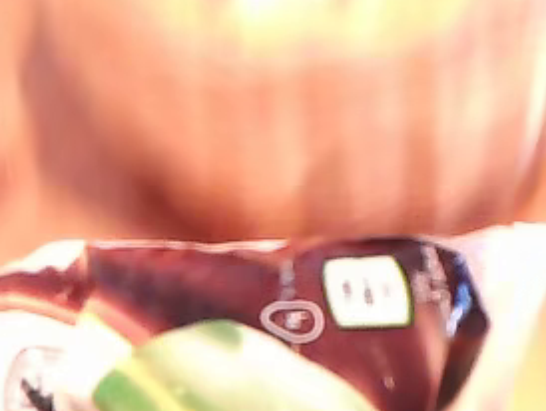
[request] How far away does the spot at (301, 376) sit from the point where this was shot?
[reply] 106 mm.
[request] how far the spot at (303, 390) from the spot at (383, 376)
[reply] 13 mm.
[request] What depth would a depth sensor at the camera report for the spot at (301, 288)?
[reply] 119 mm.
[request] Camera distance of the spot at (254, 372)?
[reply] 105 mm.
